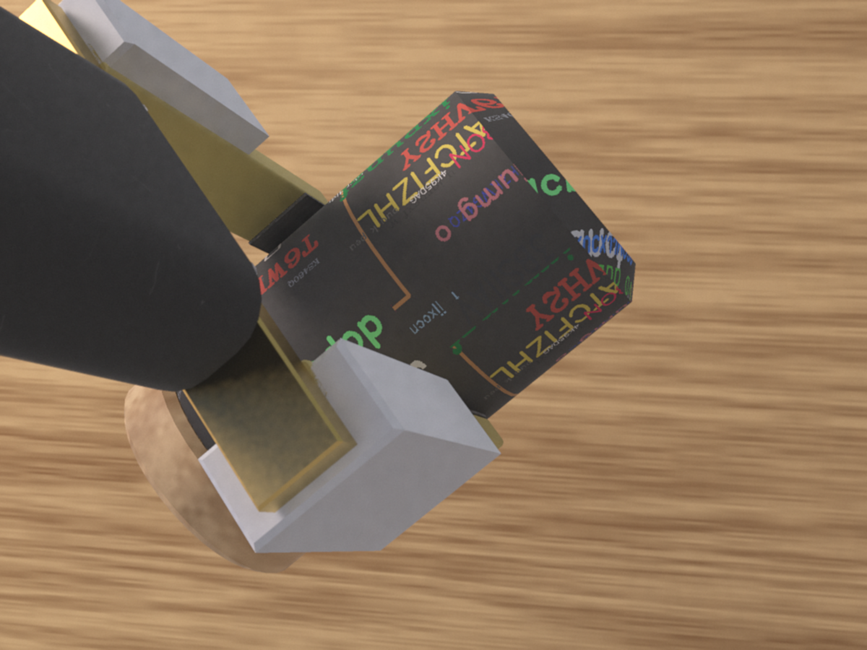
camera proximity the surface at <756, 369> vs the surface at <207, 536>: the surface at <207, 536>
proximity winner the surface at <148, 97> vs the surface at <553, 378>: the surface at <148, 97>
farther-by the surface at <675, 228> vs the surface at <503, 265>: 36 cm
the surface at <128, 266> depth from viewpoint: 14 cm
